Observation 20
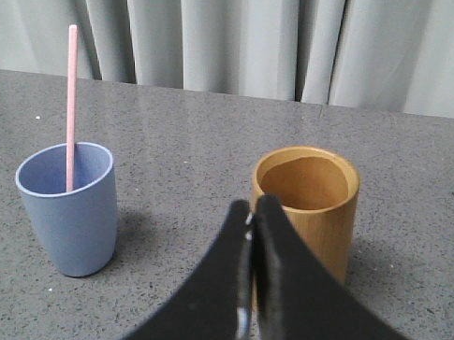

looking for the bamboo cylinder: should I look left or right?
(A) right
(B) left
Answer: (A)
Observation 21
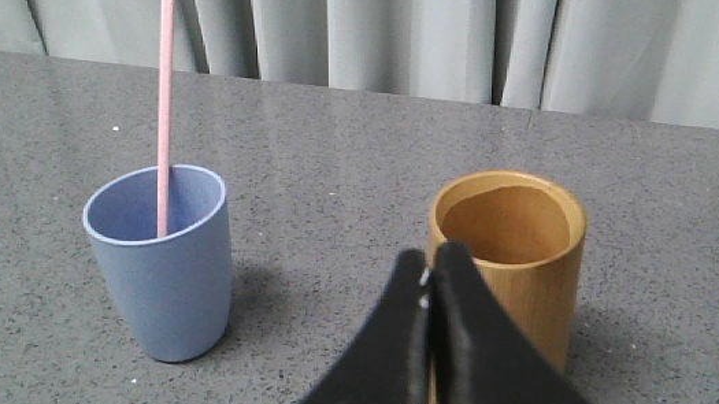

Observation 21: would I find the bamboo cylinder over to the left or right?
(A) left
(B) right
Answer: (B)
